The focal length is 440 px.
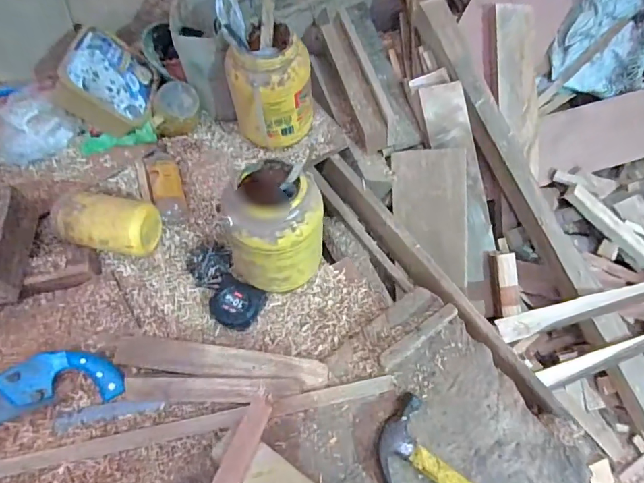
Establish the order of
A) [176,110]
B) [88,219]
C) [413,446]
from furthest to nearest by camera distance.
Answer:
[176,110] > [88,219] > [413,446]

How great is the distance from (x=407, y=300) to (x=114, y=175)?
0.601 metres

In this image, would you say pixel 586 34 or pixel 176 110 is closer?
pixel 176 110

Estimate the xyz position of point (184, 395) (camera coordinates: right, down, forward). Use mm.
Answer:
(-212, 237, 675)

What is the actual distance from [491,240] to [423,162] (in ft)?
0.842

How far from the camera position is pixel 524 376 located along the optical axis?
2.405 ft

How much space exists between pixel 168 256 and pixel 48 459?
13.65 inches

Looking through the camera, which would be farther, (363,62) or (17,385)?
(363,62)

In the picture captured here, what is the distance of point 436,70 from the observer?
3.493 ft

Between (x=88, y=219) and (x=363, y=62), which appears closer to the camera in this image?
(x=88, y=219)

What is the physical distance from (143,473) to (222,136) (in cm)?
63.7

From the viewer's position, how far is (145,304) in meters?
0.739

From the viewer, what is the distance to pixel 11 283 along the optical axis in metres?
0.681

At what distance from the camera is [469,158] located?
104.0cm

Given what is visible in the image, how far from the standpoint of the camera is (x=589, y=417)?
1112 mm

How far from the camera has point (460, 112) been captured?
103.0cm

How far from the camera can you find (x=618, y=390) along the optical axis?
1099 millimetres

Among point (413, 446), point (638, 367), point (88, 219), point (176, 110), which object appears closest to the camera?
point (413, 446)

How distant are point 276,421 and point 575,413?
0.852 metres

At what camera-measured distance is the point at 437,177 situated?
1031mm

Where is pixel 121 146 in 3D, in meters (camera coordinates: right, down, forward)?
(-0.394, -0.187, 0.864)

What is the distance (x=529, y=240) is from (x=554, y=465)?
0.624 m

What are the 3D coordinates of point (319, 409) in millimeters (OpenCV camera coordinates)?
(-4, 254, 663)
